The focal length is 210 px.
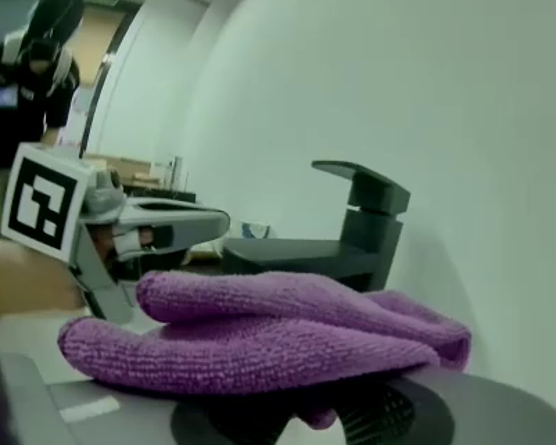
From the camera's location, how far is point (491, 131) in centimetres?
12.6

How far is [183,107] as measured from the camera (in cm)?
158.9

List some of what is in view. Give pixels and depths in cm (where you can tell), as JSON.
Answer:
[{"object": "cloth", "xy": [264, 332]}, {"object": "faucet", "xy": [352, 223], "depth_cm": 16.5}]

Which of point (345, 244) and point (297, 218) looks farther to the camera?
point (297, 218)

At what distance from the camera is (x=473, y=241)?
136 millimetres

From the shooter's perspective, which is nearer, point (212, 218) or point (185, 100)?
point (212, 218)

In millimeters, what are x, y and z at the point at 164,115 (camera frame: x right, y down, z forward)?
(-950, -868, 1585)

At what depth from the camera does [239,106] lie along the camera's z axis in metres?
0.65

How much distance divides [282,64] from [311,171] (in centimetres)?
35.3

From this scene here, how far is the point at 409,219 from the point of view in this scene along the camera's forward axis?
0.19 m

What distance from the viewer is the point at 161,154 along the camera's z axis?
1.61 m

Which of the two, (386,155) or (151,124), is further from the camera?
(151,124)

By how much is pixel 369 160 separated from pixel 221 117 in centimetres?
72.1

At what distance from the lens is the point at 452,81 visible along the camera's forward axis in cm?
15.6

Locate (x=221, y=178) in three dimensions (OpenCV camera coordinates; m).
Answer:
(-0.181, -0.140, 0.666)

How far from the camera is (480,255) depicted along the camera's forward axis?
5.10 inches

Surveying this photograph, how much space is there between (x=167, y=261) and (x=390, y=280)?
9.03 inches

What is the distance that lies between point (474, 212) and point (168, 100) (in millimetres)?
2072
